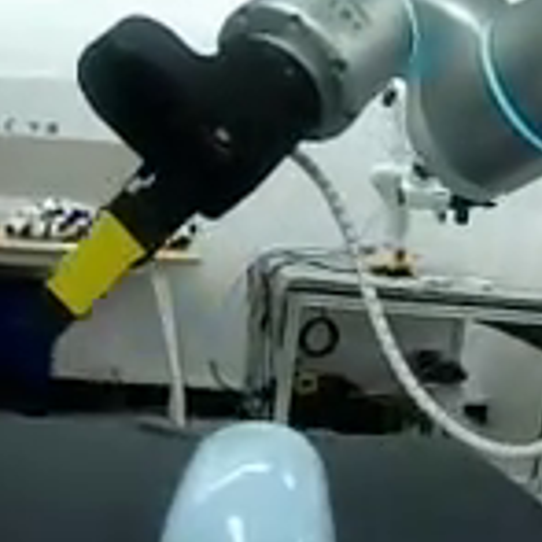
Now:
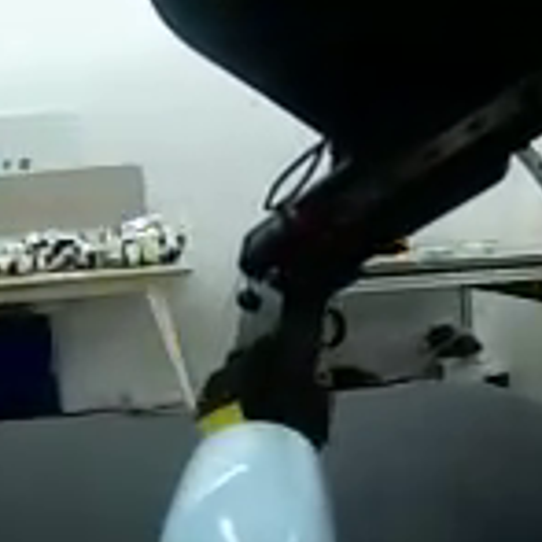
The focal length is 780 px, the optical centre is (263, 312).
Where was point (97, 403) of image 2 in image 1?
[88, 374]
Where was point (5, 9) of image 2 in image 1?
out of view
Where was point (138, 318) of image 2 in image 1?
[140, 299]
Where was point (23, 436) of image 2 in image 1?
[46, 437]
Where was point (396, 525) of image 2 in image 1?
out of view
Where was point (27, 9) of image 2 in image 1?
out of view
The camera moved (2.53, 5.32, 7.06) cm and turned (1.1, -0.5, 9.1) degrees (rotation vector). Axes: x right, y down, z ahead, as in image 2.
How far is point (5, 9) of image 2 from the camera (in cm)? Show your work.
Same point in image 1: out of view, so can't triangulate
Depth by eye ≈ 290.4 cm
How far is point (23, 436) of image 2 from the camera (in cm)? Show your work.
Same point in image 1: (46, 437)
Lens distortion: too large to triangulate
Depth by eye ≈ 59.6 cm
